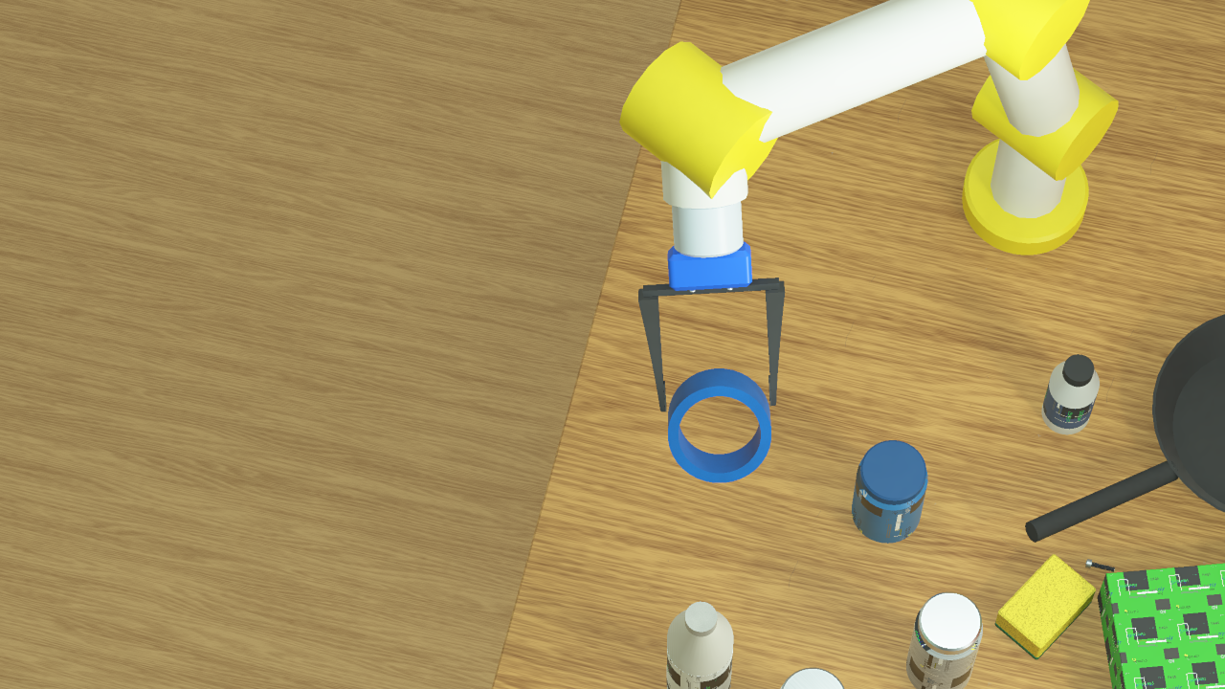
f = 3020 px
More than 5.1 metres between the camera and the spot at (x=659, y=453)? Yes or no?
no
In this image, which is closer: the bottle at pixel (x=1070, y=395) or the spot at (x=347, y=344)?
bottle at pixel (x=1070, y=395)
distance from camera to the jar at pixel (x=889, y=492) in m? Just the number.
2.95
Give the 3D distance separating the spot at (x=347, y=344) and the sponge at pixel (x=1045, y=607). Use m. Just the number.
1.17
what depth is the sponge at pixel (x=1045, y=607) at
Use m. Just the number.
2.98
